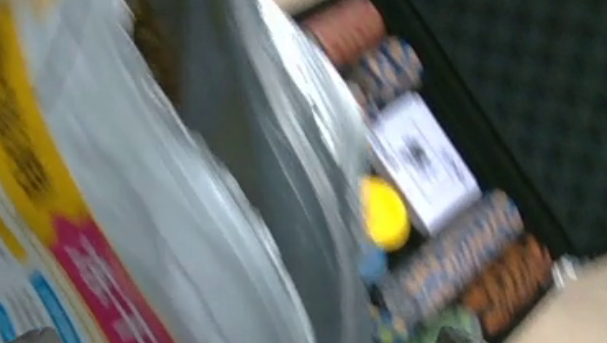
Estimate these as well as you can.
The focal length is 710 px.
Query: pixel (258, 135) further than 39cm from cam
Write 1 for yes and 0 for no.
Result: 0
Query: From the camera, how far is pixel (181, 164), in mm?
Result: The camera is separated from pixel (181, 164) by 157mm.
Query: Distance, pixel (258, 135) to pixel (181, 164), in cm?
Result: The real-world distance between pixel (258, 135) and pixel (181, 164) is approximately 1.8cm.
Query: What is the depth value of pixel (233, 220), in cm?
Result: The camera sees pixel (233, 220) at a depth of 15.5cm.
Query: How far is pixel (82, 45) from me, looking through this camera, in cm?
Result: The estimated depth of pixel (82, 45) from the camera is 16.6cm.
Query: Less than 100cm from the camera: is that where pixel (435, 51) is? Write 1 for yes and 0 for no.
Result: 1
